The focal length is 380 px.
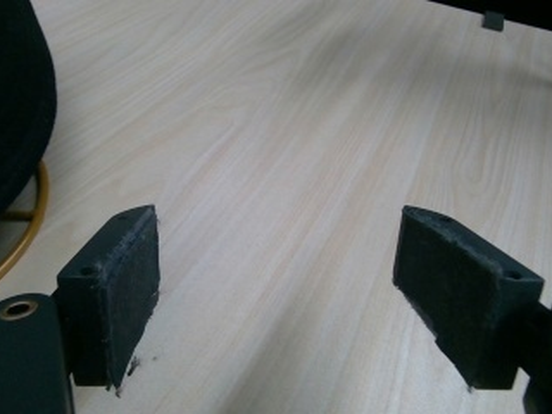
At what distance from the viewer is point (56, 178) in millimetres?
209

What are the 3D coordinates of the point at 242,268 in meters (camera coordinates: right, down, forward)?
(-0.017, 0.031, 0.187)

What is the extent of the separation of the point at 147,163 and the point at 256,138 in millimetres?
74

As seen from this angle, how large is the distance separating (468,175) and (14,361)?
10.46 inches

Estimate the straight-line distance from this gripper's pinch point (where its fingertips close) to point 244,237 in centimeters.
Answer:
8.8

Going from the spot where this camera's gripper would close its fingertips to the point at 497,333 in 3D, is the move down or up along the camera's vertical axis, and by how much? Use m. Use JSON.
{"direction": "down", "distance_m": 0.017}

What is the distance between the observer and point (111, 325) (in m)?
0.067

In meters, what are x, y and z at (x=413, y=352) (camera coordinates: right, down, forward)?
(0.060, 0.065, 0.171)

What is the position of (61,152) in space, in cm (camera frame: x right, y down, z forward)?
(-13.4, -3.4, 22.3)

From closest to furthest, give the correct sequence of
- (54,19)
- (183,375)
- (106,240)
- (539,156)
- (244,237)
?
(106,240)
(183,375)
(244,237)
(539,156)
(54,19)

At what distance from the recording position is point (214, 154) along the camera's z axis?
239 mm

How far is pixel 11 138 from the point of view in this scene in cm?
14.6

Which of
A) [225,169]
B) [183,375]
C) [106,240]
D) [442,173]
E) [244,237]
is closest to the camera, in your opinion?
[106,240]

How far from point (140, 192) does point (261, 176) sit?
0.073 m

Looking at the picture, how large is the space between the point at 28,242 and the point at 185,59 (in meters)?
0.200

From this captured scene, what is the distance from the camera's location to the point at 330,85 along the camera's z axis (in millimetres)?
309

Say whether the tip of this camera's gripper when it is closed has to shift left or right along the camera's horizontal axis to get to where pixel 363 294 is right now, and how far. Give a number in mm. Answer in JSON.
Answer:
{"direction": "right", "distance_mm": 42}

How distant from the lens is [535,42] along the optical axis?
16.09 inches

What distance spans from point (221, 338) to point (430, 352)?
0.093m

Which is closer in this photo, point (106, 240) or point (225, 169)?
point (106, 240)

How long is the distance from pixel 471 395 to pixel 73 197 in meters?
0.216

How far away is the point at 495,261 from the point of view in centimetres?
7.6

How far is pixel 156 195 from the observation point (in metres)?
0.210

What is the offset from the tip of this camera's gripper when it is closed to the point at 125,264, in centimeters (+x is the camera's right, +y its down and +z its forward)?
(-3.1, 0.4, -4.0)

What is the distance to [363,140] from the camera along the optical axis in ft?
0.873

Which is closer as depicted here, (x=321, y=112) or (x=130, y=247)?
(x=130, y=247)

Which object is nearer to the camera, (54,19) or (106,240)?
(106,240)
